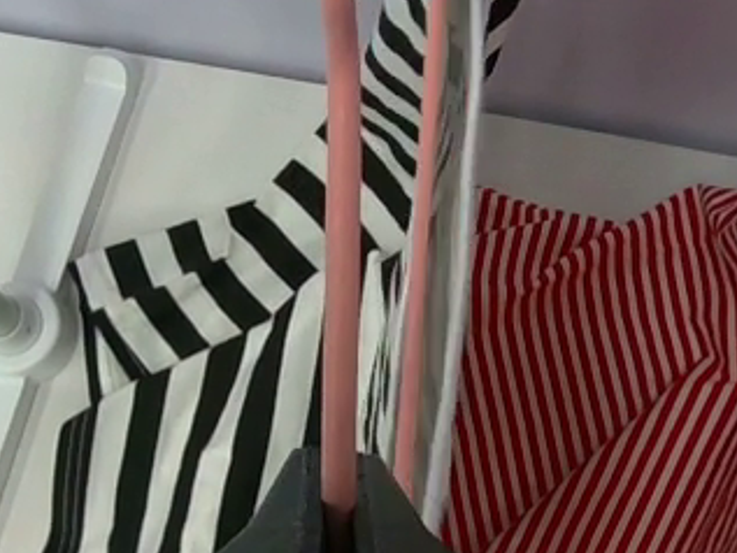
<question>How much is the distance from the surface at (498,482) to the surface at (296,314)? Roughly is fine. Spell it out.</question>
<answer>six inches</answer>
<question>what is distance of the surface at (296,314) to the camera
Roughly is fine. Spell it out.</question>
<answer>twenty-one inches</answer>
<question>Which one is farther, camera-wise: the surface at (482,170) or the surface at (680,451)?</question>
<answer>the surface at (482,170)</answer>
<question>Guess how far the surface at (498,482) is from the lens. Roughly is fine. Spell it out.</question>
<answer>nineteen inches</answer>
